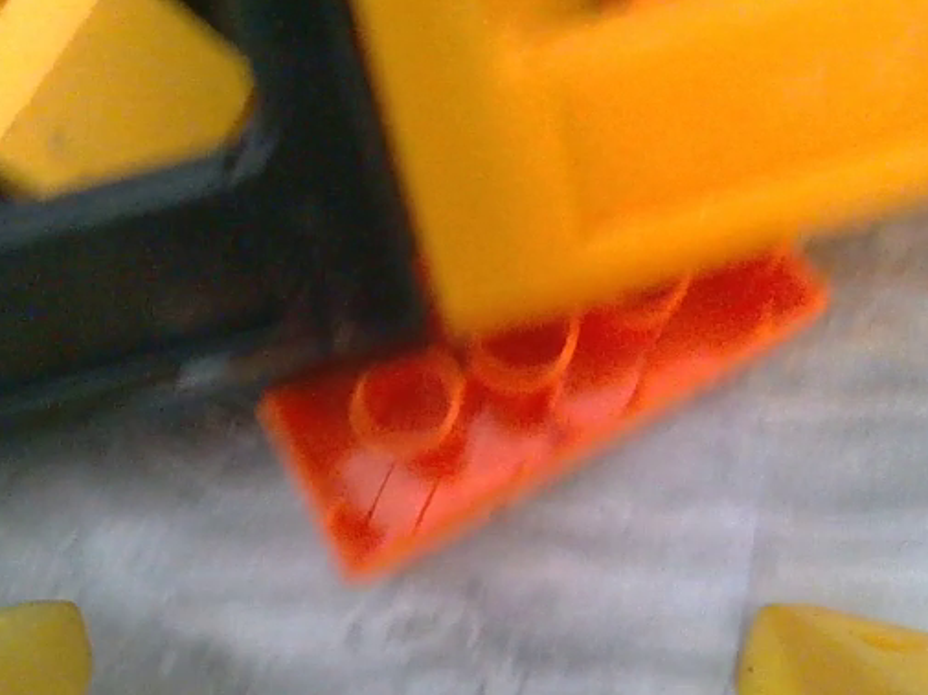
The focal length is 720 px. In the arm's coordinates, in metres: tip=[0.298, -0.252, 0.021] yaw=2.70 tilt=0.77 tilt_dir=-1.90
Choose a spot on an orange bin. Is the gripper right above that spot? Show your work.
Orange bin: pixel (697, 94)
Where the gripper would land: (423, 642)
Error right in the picture ≈ 0.030 m
Error up in the picture ≈ 0.049 m
Picture right, in the arm's axes = (cos(yaw), sin(yaw)) = (cos(2.70), sin(2.70)) = (-0.904, 0.427)
Picture up, in the arm's axes = (-sin(yaw), cos(yaw)) = (-0.427, -0.904)
Move = error right × picture right + error up × picture up = 0.030 × (-0.904, 0.427) + 0.049 × (-0.427, -0.904) = (-0.048, -0.031) m
Goal = tip + move = (0.298, -0.252) + (-0.048, -0.031) = (0.250, -0.283) m
Length of the move = √((-0.048)² + (-0.031)²) = 0.057 m
Lined up (within 0.02 m)? 0.057 ≥ 0.02, so no
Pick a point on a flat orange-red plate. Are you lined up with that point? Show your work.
Flat orange-red plate: pixel (456, 438)
Where the gripper would land: (423, 642)
Error right in the picture ≈ 0.005 m
Error up in the picture ≈ 0.024 m
Picture right, in the arm's axes = (cos(yaw), sin(yaw)) = (cos(2.70), sin(2.70)) = (-0.904, 0.427)
Picture up, in the arm's axes = (-sin(yaw), cos(yaw)) = (-0.427, -0.904)
Move = error right × picture right + error up × picture up = 0.005 × (-0.904, 0.427) + 0.024 × (-0.427, -0.904) = (-0.015, -0.020) m
Goal = tip + move = (0.298, -0.252) + (-0.015, -0.020) = (0.283, -0.272) m
Length of the move = √((-0.015)² + (-0.020)²) = 0.025 m
Lined up (within 0.02 m)? 0.025 ≥ 0.02, so no
